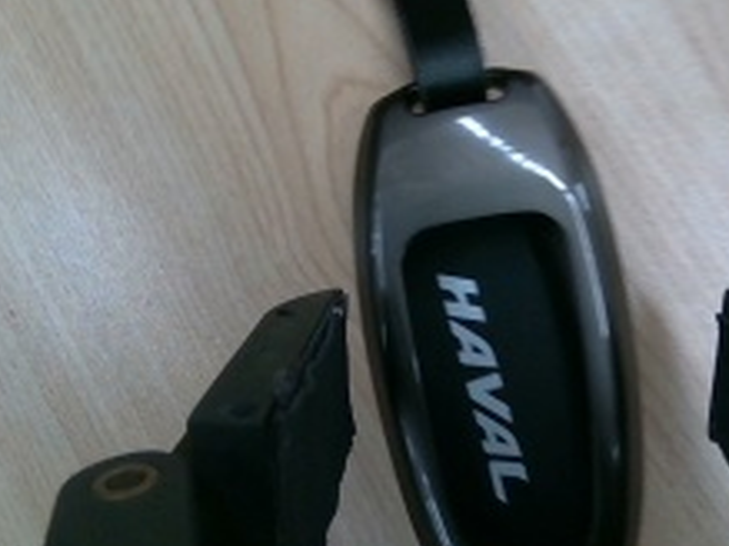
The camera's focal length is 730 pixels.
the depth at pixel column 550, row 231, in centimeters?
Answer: 10.7 centimeters
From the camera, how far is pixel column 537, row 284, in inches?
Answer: 4.2 inches
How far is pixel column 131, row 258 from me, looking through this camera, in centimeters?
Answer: 13.9 centimeters
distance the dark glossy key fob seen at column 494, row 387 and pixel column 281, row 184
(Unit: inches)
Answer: 2.1 inches
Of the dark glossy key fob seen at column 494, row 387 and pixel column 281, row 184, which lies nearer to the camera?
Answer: the dark glossy key fob seen at column 494, row 387
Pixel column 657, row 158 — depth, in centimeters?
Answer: 12.0 centimeters
